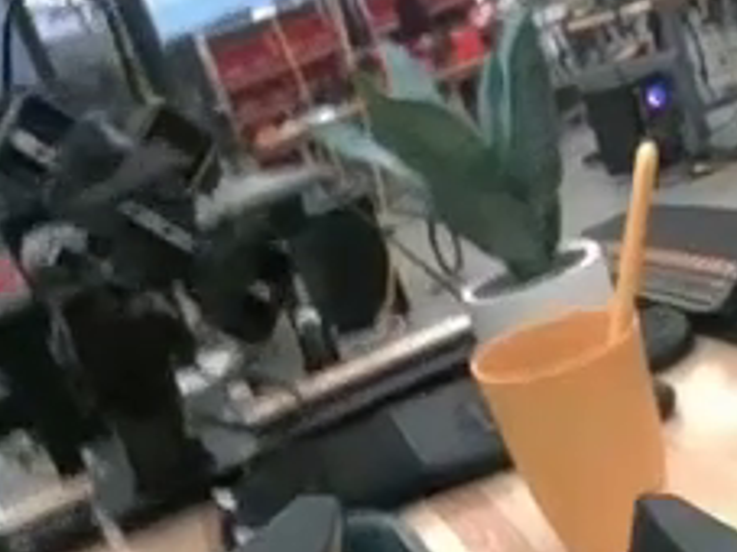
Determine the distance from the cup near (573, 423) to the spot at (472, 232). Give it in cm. approx 23.1 centimetres
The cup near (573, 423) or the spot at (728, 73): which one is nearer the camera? The closer one is the cup near (573, 423).
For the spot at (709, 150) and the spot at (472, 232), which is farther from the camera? The spot at (709, 150) sits farther back.
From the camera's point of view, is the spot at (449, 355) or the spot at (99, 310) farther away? The spot at (449, 355) is deeper.
